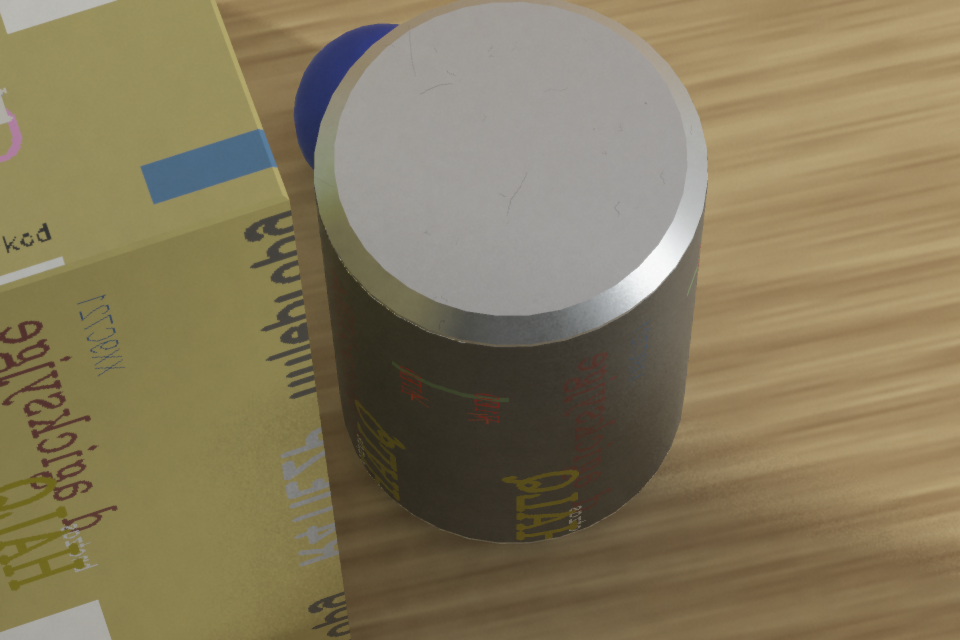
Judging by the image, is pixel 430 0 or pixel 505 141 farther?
pixel 430 0

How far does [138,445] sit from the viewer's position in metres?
0.569

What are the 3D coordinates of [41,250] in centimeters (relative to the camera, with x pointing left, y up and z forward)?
(6.6, 1.0, 50.5)

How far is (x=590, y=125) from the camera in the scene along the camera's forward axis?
631mm

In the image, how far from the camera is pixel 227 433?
0.578 m

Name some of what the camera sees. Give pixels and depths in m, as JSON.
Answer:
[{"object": "can", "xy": [511, 263], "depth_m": 0.619}]

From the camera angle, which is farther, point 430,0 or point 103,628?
point 430,0

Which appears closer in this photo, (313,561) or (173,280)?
(173,280)

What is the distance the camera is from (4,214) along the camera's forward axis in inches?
19.98

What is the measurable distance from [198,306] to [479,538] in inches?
7.45

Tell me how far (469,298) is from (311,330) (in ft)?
0.406

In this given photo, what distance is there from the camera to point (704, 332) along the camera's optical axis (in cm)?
73.3

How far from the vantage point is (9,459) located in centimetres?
55.6

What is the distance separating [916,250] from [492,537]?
0.383 ft

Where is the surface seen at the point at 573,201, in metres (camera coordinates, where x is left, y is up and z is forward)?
(-0.017, 0.022, 0.624)

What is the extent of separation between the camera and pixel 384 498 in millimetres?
718

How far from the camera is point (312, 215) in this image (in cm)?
74.6

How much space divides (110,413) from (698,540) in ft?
0.638
